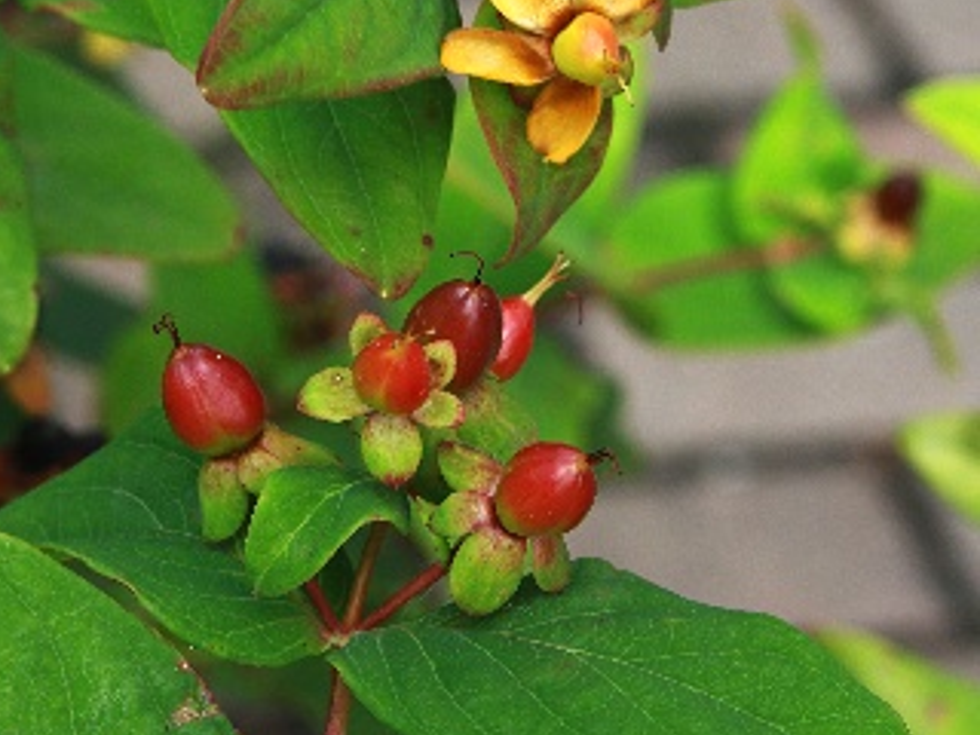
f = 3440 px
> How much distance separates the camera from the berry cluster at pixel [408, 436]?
30.6cm
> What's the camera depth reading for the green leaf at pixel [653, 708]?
28.7cm
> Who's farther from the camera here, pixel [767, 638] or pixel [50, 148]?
pixel [50, 148]
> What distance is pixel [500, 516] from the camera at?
30.3cm
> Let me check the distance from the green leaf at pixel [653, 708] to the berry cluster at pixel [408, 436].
3.6cm
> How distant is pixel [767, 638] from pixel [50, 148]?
16.4cm
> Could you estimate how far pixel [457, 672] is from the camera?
29.7cm
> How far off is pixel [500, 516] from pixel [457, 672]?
1.5cm
